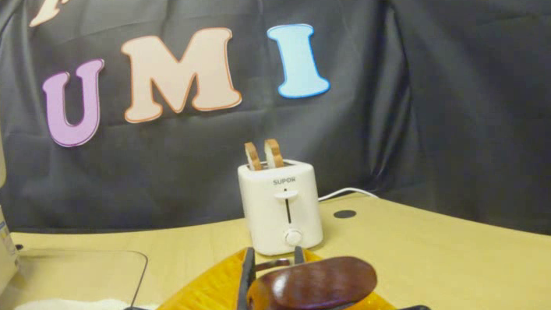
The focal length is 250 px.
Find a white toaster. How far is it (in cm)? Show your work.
Pixel: (281, 206)
Opposite edges: (244, 212), (317, 202)
Size in pixels = √((317 - 244)² + (212 - 202)²) = 74 px
Real size ≈ 12.0 cm
Depth = focal length · real size / size in pixels = 250 · 12.0 / 74 = 40.5 cm
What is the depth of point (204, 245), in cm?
47.3
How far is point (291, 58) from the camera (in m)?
0.765
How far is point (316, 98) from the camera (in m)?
0.772
